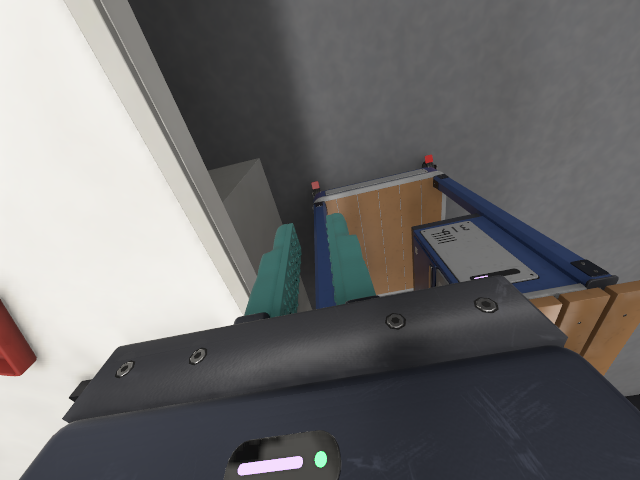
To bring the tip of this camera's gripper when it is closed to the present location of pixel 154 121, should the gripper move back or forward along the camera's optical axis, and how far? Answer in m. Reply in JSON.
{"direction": "forward", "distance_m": 0.105}

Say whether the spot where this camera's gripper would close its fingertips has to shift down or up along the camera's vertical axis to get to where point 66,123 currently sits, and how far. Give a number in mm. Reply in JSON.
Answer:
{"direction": "up", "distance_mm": 123}

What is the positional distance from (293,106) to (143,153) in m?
0.81

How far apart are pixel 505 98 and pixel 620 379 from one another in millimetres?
2823

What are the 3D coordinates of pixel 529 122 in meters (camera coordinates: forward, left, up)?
(1.021, -0.883, 0.495)

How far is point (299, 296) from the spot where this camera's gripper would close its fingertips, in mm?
1102

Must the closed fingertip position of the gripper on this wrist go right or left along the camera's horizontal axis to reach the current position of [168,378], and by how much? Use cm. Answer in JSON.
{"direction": "left", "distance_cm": 3.2}

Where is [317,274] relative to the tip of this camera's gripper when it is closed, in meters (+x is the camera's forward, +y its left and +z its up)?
(0.456, 0.002, -0.091)

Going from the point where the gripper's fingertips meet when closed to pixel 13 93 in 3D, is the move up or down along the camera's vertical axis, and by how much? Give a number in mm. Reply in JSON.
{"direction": "up", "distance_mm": 147}

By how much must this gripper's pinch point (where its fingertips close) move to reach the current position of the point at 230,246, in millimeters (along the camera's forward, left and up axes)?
(214, 131, -15)

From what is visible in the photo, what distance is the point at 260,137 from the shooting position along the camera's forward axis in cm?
101.9

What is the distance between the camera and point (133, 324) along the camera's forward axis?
43.2cm

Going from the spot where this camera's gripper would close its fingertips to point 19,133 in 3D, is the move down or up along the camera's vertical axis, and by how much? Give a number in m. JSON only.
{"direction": "up", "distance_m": 0.114}

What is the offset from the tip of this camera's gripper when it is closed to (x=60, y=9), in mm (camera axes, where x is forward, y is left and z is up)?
(67, 231, 204)

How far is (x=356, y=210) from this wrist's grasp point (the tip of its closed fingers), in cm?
89.9

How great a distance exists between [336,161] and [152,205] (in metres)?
0.87

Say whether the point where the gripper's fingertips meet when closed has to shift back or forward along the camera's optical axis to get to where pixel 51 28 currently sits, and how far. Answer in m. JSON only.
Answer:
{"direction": "forward", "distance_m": 0.073}

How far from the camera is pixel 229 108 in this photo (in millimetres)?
961

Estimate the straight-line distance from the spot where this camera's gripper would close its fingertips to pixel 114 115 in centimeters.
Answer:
27.9

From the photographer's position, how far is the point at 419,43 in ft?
2.87
